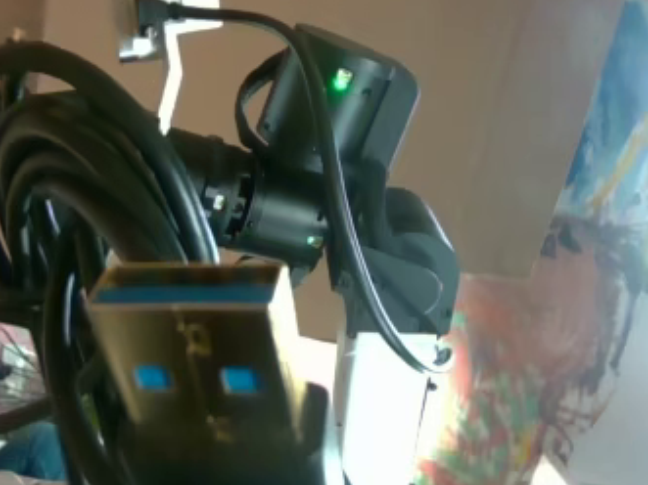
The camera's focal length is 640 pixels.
The estimated depth of the point at (x=647, y=143) from the camera is 2.32 m.
Between the point at (x=464, y=296) and the point at (x=324, y=24), the one that lies farther from the camera is the point at (x=464, y=296).
The camera is separated from the point at (x=578, y=317) by 2.49 m.
The z-distance from the camera to the point at (x=564, y=243) is 2.41 m.
The camera is separated from the point at (x=578, y=255) by 2.43 m.
The point at (x=562, y=415) lies at roughly 2.60 m from the camera.
A string stretched from the point at (x=578, y=317) to the point at (x=562, y=415) would measure 0.42 m.
